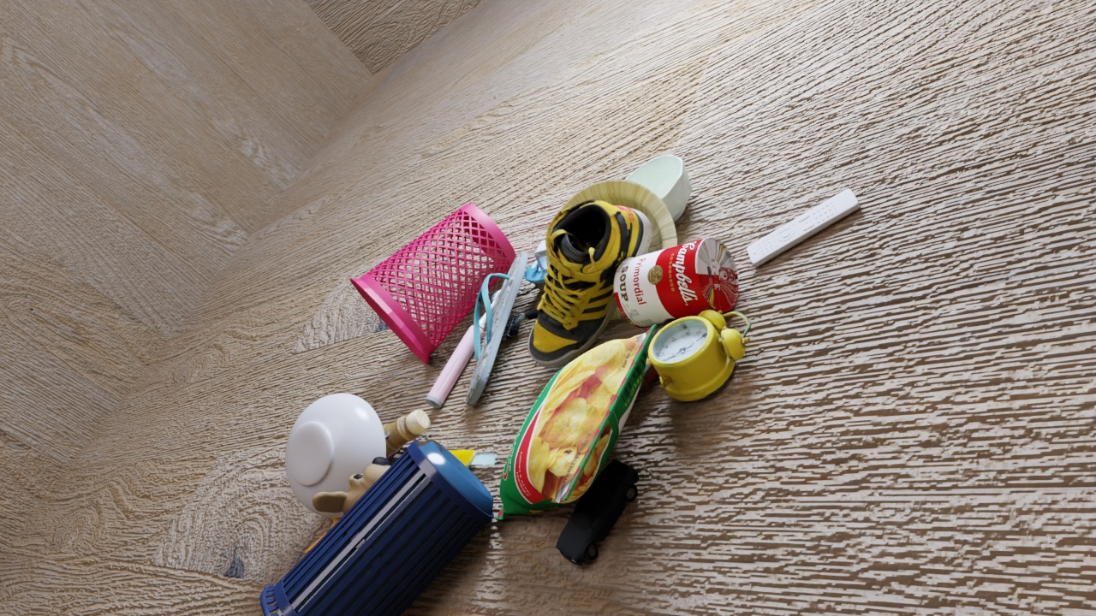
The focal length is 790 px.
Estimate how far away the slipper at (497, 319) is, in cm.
116.0
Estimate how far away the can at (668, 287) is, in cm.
91.1
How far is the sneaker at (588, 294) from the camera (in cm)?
97.5
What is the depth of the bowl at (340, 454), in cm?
111.2
